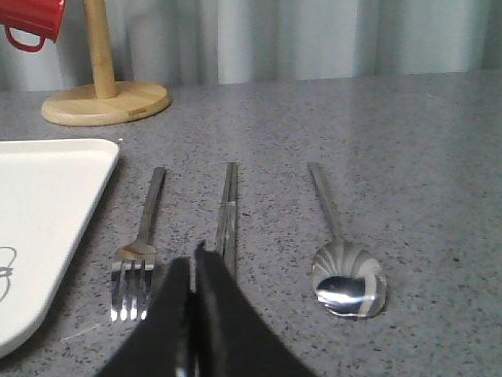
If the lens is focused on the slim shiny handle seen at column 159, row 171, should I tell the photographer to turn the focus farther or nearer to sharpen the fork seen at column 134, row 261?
Nearer.
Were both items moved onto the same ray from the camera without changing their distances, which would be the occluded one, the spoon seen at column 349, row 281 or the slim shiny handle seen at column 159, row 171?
The slim shiny handle.
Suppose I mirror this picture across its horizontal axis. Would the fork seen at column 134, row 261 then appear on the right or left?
Left.
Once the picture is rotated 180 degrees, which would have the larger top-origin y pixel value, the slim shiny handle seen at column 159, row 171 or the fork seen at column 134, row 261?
The slim shiny handle.
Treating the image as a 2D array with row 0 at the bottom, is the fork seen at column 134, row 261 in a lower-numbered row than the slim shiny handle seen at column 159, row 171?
Yes.
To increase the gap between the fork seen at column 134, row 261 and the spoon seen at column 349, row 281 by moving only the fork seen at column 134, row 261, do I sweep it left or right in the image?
Left.
